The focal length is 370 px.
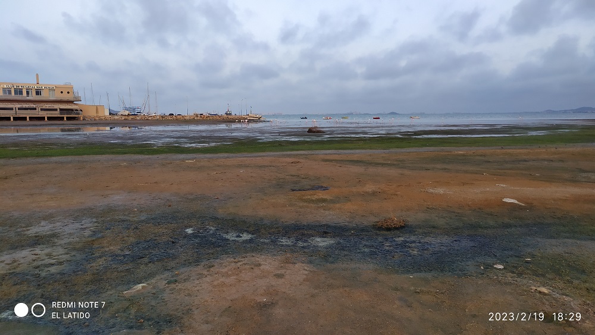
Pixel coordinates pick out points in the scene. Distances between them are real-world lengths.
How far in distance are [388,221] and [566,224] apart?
3558mm

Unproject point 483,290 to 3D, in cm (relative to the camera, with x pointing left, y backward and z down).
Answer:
(-231, -459, 152)

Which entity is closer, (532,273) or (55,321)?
(55,321)

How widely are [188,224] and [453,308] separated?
5.22 m

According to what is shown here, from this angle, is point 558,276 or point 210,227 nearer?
point 558,276

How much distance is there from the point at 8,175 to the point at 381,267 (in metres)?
14.0

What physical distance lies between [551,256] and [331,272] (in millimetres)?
3514

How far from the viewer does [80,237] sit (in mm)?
6680

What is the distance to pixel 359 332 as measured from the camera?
12.1 ft

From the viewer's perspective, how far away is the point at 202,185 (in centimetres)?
1161

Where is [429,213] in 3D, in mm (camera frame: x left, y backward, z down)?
(-2918, -8195, 1028)

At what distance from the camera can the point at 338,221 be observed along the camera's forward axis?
7.71 meters

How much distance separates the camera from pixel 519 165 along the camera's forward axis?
15.7 metres

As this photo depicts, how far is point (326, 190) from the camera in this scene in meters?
10.7

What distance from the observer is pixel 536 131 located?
4259cm

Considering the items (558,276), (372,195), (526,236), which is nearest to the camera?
(558,276)

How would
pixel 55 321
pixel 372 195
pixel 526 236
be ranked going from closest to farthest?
1. pixel 55 321
2. pixel 526 236
3. pixel 372 195

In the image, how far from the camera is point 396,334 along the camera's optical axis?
3.65m

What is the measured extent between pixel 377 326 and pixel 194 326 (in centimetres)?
188

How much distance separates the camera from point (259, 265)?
5.39 meters

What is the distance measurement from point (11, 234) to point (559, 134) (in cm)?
4234

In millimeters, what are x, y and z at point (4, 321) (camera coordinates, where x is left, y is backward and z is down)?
(3122, -3943, 1642)

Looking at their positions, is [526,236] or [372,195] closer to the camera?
[526,236]
